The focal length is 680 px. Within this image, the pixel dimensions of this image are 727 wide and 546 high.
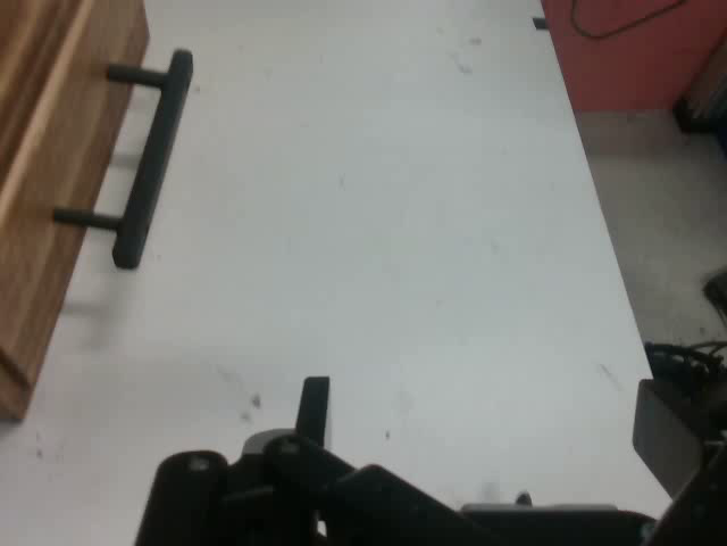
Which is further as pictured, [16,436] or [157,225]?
[157,225]

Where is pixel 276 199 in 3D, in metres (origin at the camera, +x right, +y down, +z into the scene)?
(-0.068, -0.056, 0.532)

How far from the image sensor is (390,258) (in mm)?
517

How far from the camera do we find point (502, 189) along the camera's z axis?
1.843 ft

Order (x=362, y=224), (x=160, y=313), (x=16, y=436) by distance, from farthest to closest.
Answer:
(x=362, y=224)
(x=160, y=313)
(x=16, y=436)

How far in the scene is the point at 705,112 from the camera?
4.985ft

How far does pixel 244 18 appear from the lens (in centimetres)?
62.7

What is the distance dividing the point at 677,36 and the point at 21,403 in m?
1.421

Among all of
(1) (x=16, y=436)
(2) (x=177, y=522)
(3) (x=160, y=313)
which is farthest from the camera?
(3) (x=160, y=313)

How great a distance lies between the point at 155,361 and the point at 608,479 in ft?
1.002

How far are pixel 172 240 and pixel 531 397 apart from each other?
27.8 cm

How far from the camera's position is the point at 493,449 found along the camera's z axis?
451mm

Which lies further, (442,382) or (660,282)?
(660,282)

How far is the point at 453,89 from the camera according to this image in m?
0.612

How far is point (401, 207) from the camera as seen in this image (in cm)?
54.2

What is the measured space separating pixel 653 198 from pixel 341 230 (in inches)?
43.78

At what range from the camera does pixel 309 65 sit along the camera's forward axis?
607 mm

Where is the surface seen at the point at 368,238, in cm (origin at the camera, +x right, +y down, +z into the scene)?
(0.3, -2.6, 52.4)

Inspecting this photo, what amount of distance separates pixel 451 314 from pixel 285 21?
32.2 cm

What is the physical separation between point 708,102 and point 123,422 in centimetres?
146.4

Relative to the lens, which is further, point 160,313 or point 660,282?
point 660,282

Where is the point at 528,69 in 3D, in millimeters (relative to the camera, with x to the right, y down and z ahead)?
(151, -185, 634)

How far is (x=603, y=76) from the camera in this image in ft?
4.900
